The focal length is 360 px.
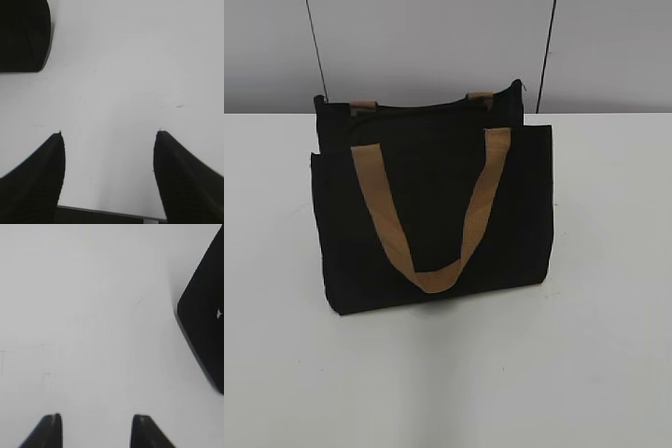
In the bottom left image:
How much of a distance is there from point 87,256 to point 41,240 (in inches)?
3.80

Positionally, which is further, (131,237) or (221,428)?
(131,237)

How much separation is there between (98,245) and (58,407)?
0.350m

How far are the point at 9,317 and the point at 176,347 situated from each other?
0.784 ft

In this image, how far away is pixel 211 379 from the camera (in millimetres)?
460

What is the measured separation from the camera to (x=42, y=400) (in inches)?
16.59

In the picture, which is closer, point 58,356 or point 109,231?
point 58,356

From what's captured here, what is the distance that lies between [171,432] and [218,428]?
5.4 cm

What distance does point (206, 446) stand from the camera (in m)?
0.397

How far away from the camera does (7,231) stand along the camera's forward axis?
67.5 centimetres

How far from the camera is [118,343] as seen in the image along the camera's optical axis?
0.494m

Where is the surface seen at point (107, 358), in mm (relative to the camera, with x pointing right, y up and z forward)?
(-6, -29, 474)

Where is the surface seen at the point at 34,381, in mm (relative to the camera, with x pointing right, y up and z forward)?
(-95, -55, 440)

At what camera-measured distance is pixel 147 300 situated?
0.562 meters

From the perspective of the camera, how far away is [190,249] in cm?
67.0

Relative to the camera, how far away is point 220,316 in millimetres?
416

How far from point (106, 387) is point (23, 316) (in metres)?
0.171

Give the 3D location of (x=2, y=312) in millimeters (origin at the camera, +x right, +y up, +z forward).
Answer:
(-159, 34, 521)

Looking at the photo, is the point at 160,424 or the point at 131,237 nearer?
the point at 160,424

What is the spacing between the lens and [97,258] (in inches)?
24.93

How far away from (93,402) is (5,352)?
0.138 metres
